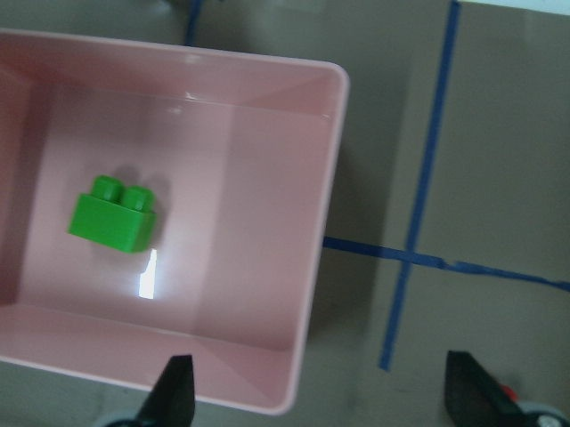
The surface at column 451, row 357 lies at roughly 14 centimeters from the camera.
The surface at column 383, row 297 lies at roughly 37 centimeters from the camera.
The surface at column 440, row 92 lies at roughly 37 centimeters from the camera.
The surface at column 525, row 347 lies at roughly 36 centimeters from the camera.
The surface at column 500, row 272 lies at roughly 36 centimeters from the camera.
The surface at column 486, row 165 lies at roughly 37 centimeters from the camera.
